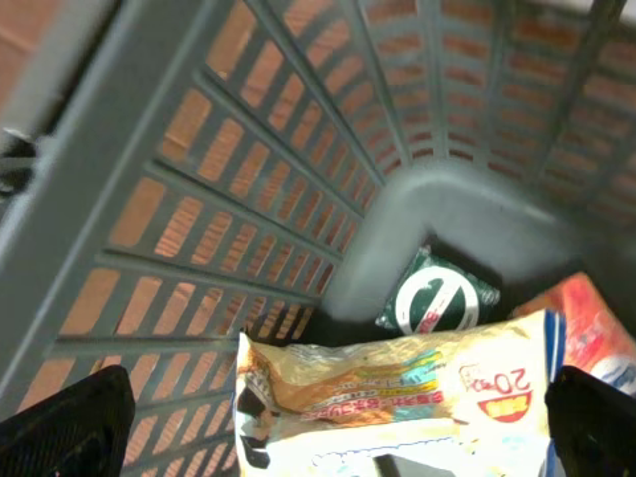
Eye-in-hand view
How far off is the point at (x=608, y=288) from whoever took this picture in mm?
277 millimeters
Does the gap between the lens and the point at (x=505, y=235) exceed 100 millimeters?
yes
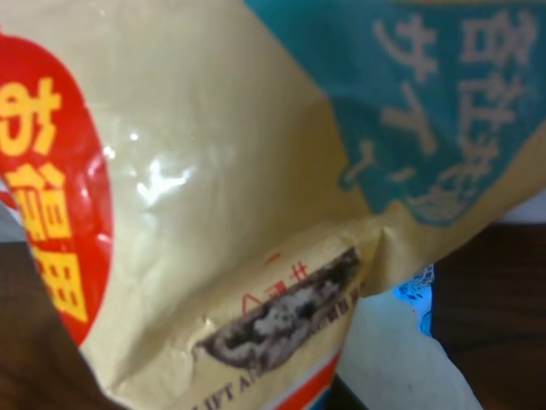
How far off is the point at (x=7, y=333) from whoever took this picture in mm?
350 millimeters
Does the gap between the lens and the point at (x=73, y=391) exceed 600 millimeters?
no
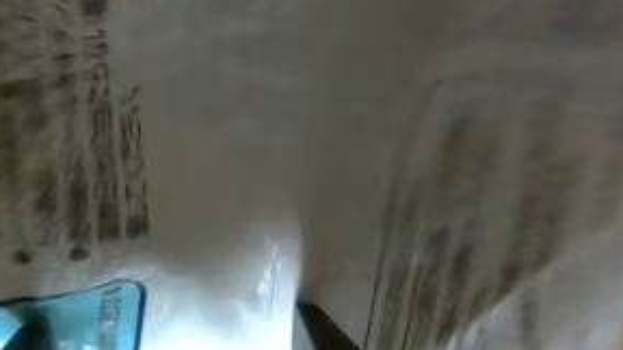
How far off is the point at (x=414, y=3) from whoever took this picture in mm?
109 millimeters
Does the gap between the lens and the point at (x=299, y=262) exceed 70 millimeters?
yes
